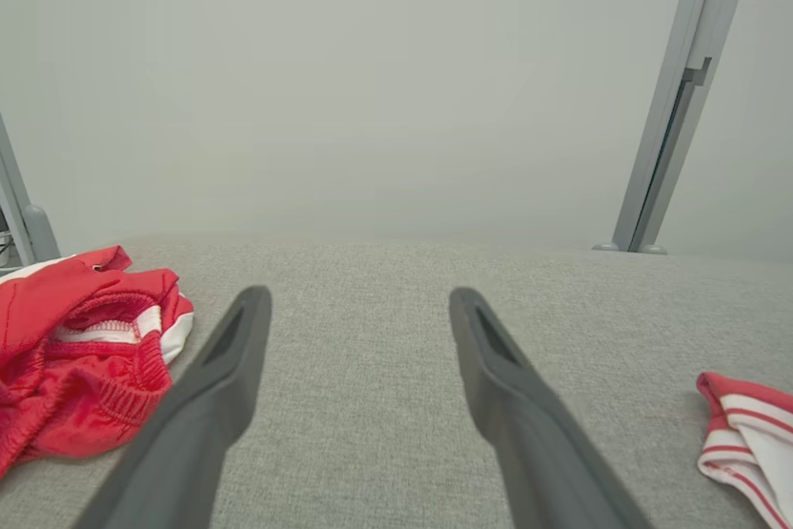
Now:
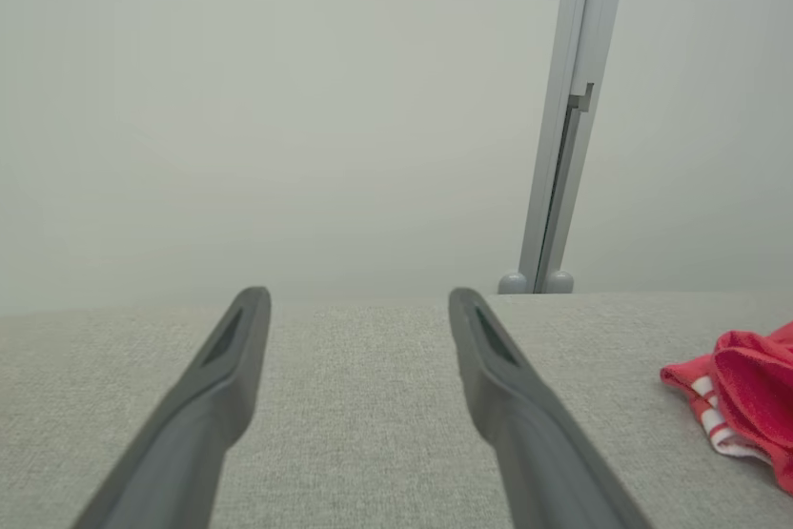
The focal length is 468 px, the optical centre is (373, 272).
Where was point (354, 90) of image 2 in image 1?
[472, 53]
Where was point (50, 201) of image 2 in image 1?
[191, 143]
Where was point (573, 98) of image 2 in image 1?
[688, 71]
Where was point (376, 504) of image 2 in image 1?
hidden
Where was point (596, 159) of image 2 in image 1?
[705, 133]
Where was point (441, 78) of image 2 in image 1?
[558, 45]
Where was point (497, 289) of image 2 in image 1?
[591, 247]
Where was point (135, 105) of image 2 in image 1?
[273, 60]
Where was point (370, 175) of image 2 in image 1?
[477, 136]
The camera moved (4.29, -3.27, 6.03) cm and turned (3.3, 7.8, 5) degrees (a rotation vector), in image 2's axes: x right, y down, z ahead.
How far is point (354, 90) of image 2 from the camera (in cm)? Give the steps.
In image 1: (472, 53)
Lens distortion: small
With the camera's turn undone = (472, 53) rotated by (-3.3, -7.8, -5) degrees = (388, 84)
Shift in x = 388 - 354 = 34 px
Pixels from centre = 388 - 373 = 15 px
Depth = (focal length * move right - pixels from centre * move ahead) / shift = (468 * 4.29 - 15 * 6.03) / 34 = (2007.72 - 90.45) / 34 = 1917.27 / 34 = 56.4 cm
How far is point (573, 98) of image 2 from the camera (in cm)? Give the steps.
In image 1: (688, 71)
Lens distortion: small
With the camera's turn undone = (688, 71) rotated by (-3.3, -7.8, -5) degrees = (582, 94)
Shift in x = 582 - 573 = 9 px, too small to triangulate
Estimated depth ≈ 58.1 cm
